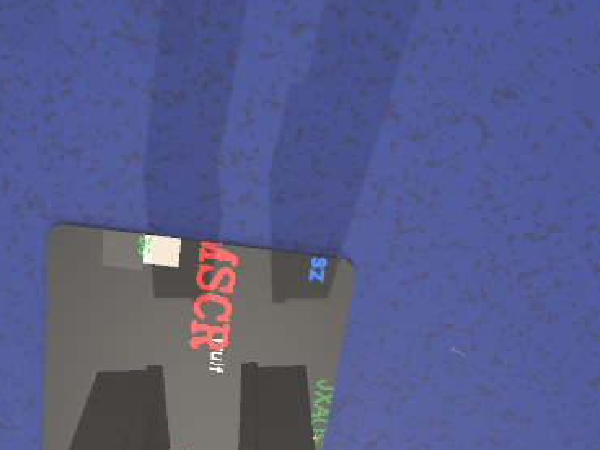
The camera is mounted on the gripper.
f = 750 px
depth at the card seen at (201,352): 13.8 centimetres
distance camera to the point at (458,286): 13.4 centimetres
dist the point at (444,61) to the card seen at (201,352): 6.6 centimetres
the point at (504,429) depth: 14.6 centimetres
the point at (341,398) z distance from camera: 14.3 centimetres
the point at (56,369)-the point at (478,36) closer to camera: the point at (478,36)
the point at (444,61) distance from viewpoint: 11.9 centimetres
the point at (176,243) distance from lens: 12.9 centimetres
